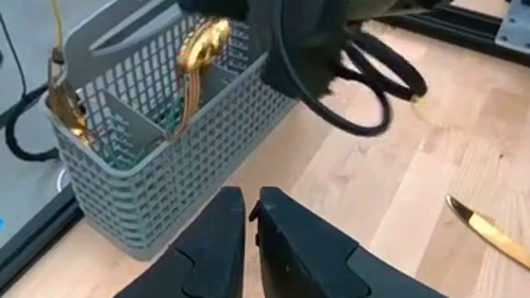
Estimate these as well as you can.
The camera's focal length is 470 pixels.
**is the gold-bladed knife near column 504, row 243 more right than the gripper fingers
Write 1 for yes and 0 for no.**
1

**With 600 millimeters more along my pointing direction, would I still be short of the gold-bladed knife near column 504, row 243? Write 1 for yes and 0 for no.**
0

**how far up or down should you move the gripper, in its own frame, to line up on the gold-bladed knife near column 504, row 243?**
down 198 millimeters

